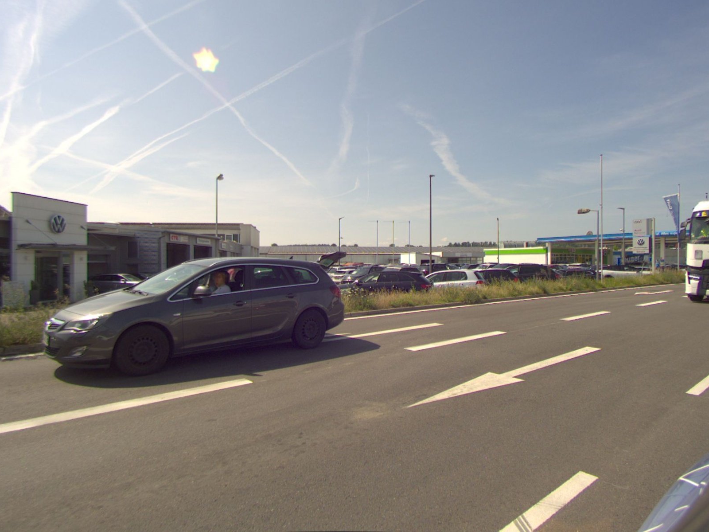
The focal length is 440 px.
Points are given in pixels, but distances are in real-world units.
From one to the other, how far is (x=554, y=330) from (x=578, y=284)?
13319 mm

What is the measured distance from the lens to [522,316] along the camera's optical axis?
1170 centimetres

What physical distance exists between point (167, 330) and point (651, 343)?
8195 mm

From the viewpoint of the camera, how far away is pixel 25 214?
1977 cm

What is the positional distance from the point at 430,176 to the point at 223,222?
121 ft

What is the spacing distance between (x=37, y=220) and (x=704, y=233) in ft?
95.0

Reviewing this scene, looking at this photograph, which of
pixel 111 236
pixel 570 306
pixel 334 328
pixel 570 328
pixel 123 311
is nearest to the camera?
pixel 123 311

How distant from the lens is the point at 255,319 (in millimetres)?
6593

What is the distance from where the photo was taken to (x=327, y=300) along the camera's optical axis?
751cm

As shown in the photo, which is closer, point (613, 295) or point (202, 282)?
point (202, 282)

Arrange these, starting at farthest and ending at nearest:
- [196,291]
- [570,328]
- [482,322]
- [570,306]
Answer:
[570,306] > [482,322] > [570,328] > [196,291]

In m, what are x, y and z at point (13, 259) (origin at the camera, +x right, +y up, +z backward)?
(-15.35, 0.30, -19.26)

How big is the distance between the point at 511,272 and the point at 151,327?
727 inches

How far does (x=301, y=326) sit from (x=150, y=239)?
92.2ft

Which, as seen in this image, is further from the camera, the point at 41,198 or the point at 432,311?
the point at 41,198

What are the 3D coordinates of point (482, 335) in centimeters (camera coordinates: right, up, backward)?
(254, -133, -886)

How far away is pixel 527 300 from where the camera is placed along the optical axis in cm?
1607

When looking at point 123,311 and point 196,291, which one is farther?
point 196,291

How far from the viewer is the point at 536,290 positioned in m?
18.4

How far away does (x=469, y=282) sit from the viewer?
62.1 ft

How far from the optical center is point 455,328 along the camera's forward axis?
9.55 metres

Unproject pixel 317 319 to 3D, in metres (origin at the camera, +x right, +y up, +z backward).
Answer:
(-0.64, -0.88, -7.53)

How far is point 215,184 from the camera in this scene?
1631 inches
